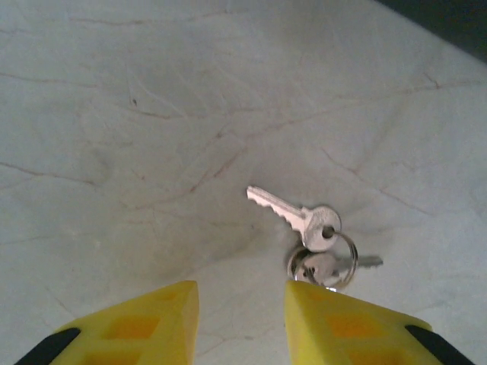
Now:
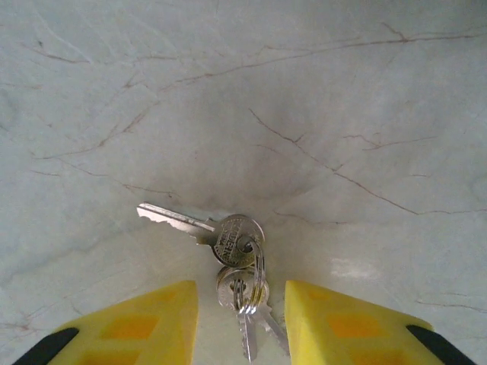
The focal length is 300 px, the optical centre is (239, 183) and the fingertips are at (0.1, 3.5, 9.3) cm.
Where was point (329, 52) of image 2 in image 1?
[384, 99]
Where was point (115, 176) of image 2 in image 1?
[204, 217]
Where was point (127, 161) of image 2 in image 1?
[215, 202]
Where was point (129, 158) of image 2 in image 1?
[218, 199]
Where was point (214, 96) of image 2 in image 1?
[294, 139]
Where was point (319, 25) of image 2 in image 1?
[378, 77]
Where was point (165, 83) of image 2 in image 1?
[253, 131]
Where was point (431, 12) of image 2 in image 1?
[457, 64]
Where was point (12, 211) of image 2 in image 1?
[103, 260]
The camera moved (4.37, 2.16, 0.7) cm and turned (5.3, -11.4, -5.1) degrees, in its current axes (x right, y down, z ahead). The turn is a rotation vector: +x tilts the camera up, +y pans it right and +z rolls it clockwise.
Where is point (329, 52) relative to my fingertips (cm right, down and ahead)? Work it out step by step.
In image 1: (384, 99)
Lens distortion: small
With the camera's turn undone = (384, 99) rotated by (-5.3, 11.4, 5.1) degrees = (469, 137)
Parallax in x = 469 − 329 = 140 px
Pixels from centre = 469 − 239 = 230 px
Depth = (focal length × move right − pixels from centre × move ahead) ÷ parallax = (300 × 4.37 − 230 × 0.7) ÷ 140 = (1311 − 161) ÷ 140 = 1150 ÷ 140 = 8.2 cm
Right of the camera = (x − centre x) × depth ÷ focal length = (329 − 239) × 8.2 ÷ 300 = 2.5 cm
Down from the camera = (y − centre y) × depth ÷ focal length = (52 − 183) × 8.2 ÷ 300 = -3.6 cm
From the fingertips = (right, down, depth) − fingertips = (2.5, -3.6, 8.2) − (0.1, 3.5, 9.3) = (2.4, -7.1, -1.1) cm
Would the fingertips close on that exact spot? no
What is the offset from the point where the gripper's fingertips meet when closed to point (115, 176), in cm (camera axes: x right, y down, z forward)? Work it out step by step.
In image 1: (204, 217)
Lens distortion: small
With the camera's turn undone = (204, 217) rotated by (-5.3, 11.4, 5.1) degrees = (260, 245)
Parallax in x = 260 − 115 = 145 px
Pixels from centre = 260 − 239 = 21 px
Depth = (focal length × move right − pixels from centre × move ahead) ÷ parallax = (300 × 4.37 − 21 × 0.7) ÷ 145 = (1311 − 14.7) ÷ 145 = 1296.3 ÷ 145 = 8.9 cm
Right of the camera = (x − centre x) × depth ÷ focal length = (115 − 239) × 8.9 ÷ 300 = -3.7 cm
Down from the camera = (y − centre y) × depth ÷ focal length = (176 − 183) × 8.9 ÷ 300 = -0.2 cm
From the fingertips = (right, down, depth) − fingertips = (-3.7, -0.2, 8.9) − (0.1, 3.5, 9.3) = (-3.8, -3.7, -0.4) cm
Would the fingertips close on that exact spot? no
